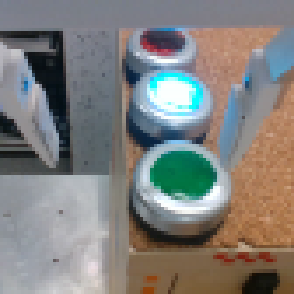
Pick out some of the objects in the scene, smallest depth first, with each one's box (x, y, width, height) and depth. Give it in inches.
round silver push light: [130, 140, 101, 98]; 9.4 in
cork-topped box: [122, 28, 172, 245]; 10.9 in
round silver push light: [130, 70, 84, 70]; 11.3 in
round silver push light: [126, 28, 70, 56]; 13.4 in

